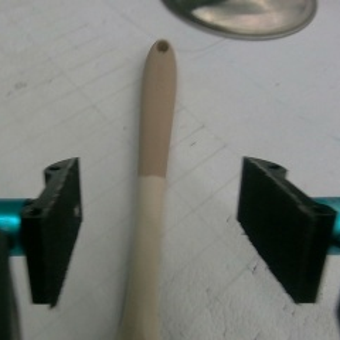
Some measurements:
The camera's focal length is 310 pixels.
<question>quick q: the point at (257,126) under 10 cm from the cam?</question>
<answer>No</answer>
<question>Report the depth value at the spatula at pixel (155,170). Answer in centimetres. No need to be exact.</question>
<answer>18 cm</answer>
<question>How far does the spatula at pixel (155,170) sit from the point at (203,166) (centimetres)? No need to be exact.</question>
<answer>3 cm</answer>
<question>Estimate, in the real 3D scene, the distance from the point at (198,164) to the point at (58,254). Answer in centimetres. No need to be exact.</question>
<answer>13 cm</answer>
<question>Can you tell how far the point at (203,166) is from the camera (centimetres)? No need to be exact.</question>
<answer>19 cm</answer>
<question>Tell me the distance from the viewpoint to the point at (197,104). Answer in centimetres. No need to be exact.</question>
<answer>22 cm</answer>
